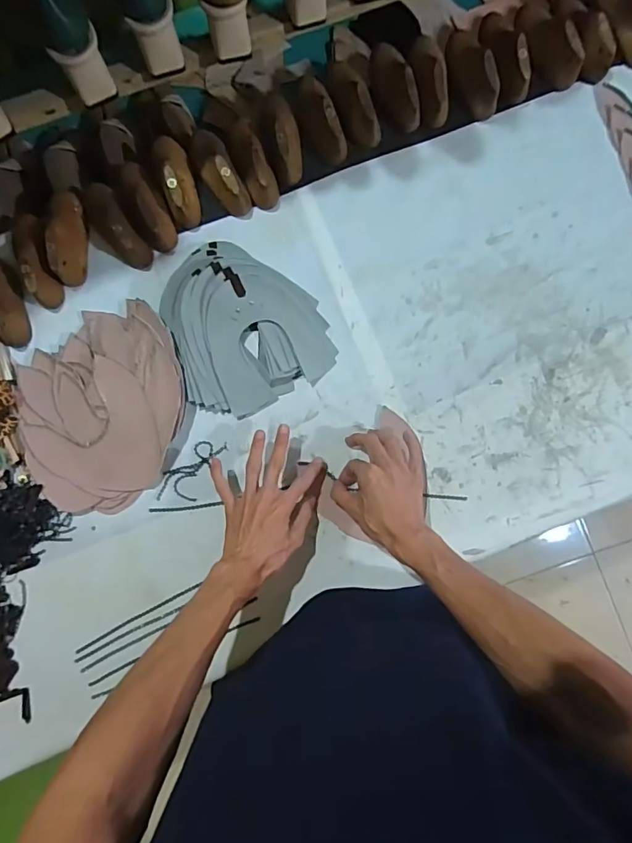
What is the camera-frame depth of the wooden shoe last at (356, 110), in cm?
66.4
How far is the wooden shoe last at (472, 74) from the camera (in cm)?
66.8
